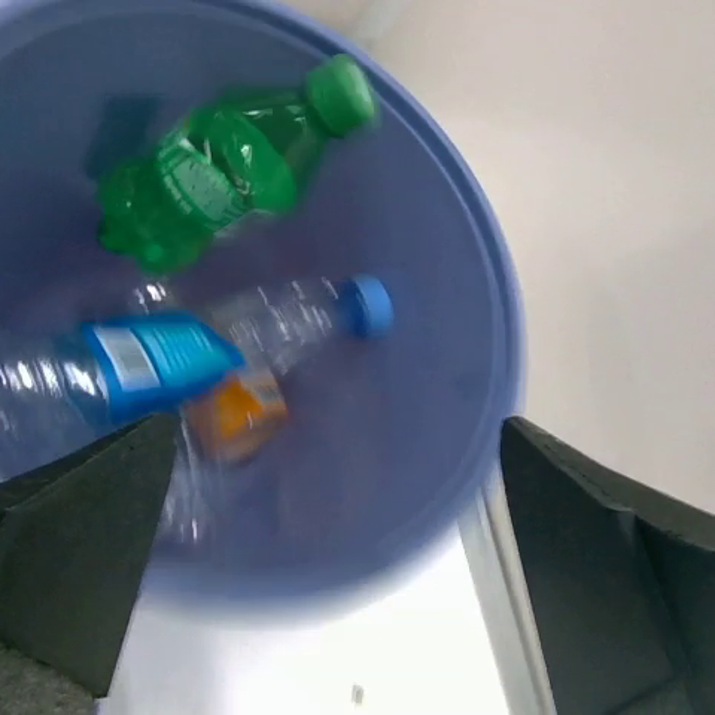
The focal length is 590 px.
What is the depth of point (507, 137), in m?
0.536
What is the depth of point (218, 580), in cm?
18.3
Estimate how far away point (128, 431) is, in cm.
12.6
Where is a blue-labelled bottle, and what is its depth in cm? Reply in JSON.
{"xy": [48, 393], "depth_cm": 22.0}
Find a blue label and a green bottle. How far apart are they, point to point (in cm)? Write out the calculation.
Blue label: pixel (160, 361), depth ≈ 24.5 cm
Green bottle: pixel (240, 157), depth ≈ 25.4 cm
Gap across the image ≈ 9.4 cm
Depth gap = 25.4 − 24.5 = 0.9 cm
Distance = √(gap across the image² + depth gap²) = √(9.4² + 0.9²) = 9.4 cm
